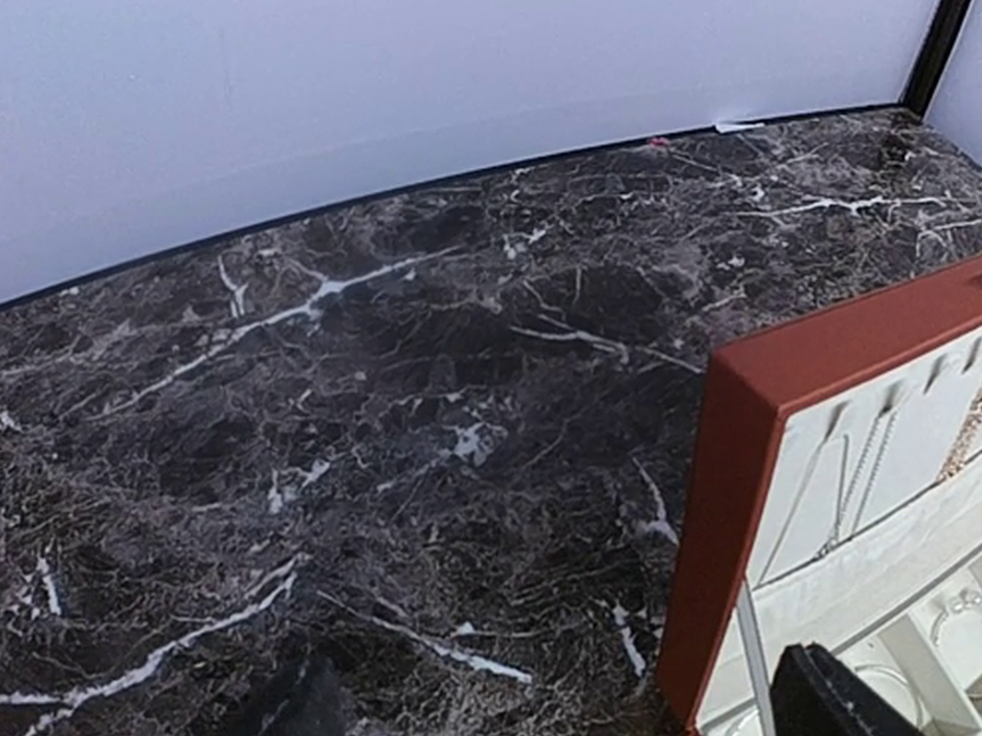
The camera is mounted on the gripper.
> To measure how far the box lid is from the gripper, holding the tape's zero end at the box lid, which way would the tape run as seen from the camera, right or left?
left
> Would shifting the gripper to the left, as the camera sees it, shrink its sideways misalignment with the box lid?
no
